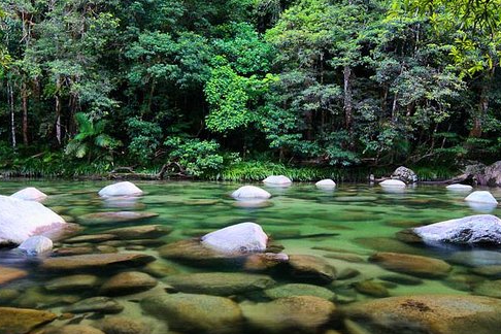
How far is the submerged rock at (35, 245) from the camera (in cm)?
434.0
